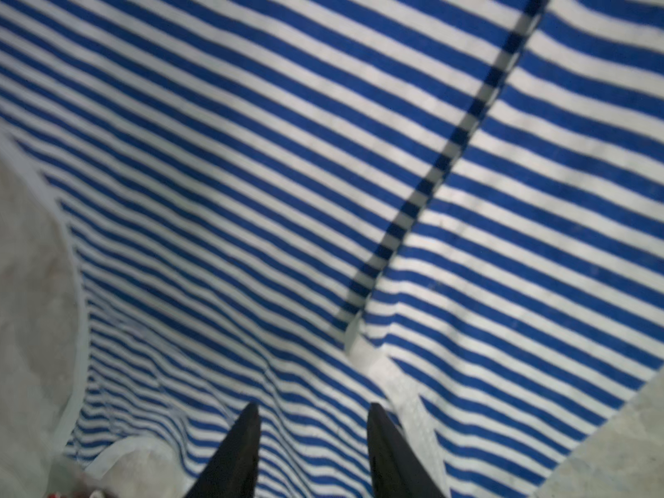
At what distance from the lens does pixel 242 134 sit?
0.117 m

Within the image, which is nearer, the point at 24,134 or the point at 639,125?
the point at 639,125

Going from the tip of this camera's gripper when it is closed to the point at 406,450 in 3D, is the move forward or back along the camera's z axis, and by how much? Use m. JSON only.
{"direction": "back", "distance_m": 0.021}

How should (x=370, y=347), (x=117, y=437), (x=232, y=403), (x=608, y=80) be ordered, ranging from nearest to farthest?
(x=608, y=80) → (x=370, y=347) → (x=232, y=403) → (x=117, y=437)

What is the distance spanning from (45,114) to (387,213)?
0.575 ft

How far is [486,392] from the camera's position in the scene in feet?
0.414

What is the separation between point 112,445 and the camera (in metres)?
0.192

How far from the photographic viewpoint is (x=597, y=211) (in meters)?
0.101

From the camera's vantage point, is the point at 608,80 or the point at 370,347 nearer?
the point at 608,80

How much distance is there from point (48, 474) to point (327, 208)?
0.330m

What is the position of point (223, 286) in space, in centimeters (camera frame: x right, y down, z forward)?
(-5.5, 1.8, 13.9)

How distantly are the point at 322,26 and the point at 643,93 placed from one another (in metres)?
0.103

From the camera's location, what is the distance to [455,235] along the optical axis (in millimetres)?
111

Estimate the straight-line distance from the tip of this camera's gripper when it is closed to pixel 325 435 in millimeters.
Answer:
72

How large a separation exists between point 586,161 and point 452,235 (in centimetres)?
4.6

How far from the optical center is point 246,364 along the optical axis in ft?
0.487

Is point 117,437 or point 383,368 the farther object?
point 117,437

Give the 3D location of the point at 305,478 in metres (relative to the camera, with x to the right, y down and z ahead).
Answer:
(-0.016, 0.127, 0.162)

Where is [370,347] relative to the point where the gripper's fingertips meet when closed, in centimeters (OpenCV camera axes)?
(2.5, -1.0, 3.8)

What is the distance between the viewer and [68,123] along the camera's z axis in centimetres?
13.2

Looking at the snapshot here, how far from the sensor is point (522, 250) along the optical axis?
0.358 feet

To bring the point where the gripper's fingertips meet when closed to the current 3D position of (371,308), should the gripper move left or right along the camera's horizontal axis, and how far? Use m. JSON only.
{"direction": "right", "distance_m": 0.024}

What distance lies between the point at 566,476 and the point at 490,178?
13.2 centimetres

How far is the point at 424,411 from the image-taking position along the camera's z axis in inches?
5.26

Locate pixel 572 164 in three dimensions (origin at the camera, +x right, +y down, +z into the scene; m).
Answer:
(0.080, -0.026, 0.099)

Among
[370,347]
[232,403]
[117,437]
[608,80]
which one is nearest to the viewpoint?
[608,80]

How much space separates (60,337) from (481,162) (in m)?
0.258
